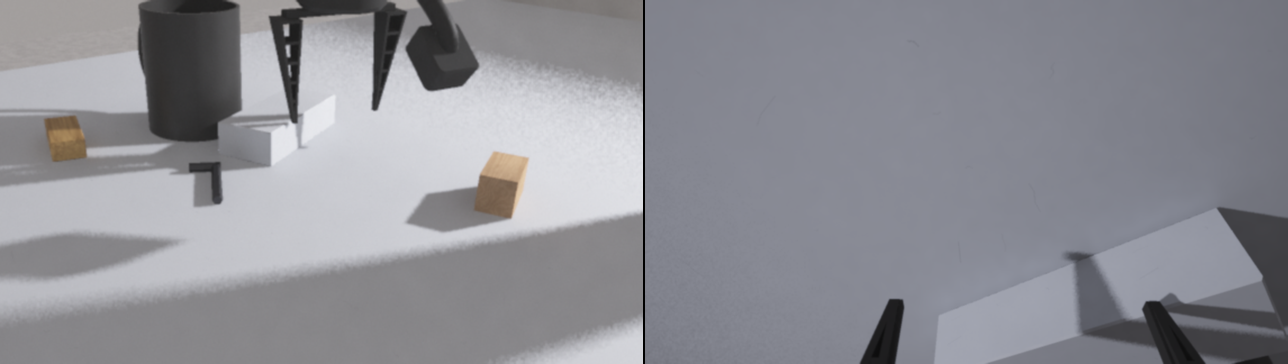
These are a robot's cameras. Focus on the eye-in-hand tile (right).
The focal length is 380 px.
Is the separation between the box and the tool tip below 3 inches? Answer yes or no.
Yes

